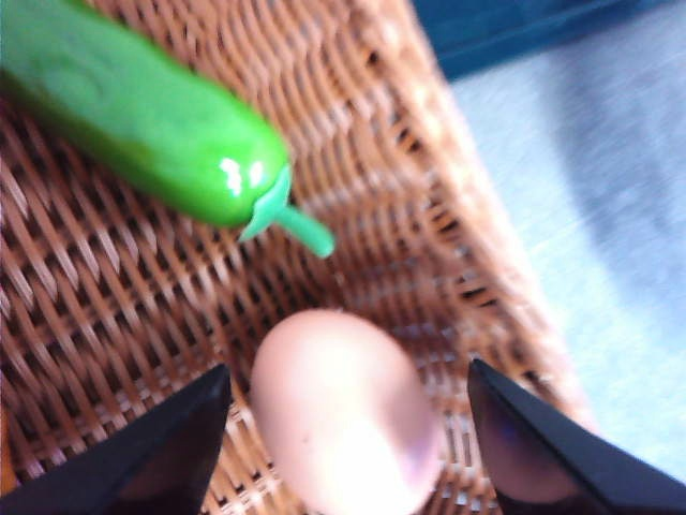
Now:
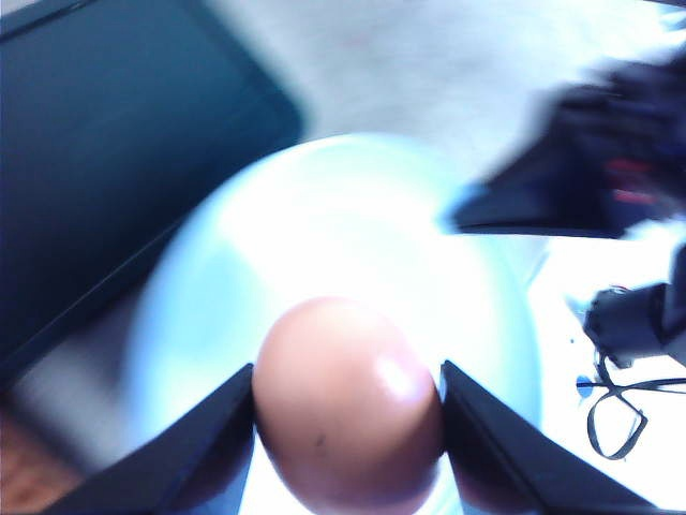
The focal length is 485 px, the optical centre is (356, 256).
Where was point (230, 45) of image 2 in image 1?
out of view
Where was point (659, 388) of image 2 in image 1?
out of view
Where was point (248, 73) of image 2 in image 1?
out of view
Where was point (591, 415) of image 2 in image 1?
out of view
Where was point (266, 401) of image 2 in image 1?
moved
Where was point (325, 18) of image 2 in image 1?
out of view
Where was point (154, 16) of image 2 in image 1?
out of view
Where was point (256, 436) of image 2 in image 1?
on the gripper
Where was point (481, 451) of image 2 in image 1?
on the gripper
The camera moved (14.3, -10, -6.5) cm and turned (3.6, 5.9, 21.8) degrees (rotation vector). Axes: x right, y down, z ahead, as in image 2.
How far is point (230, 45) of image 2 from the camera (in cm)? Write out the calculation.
In image 1: out of view, so can't triangulate
Depth ≈ 35.4 cm
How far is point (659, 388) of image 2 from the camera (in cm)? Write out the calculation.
In image 1: out of view, so can't triangulate
Depth ≈ 45.1 cm
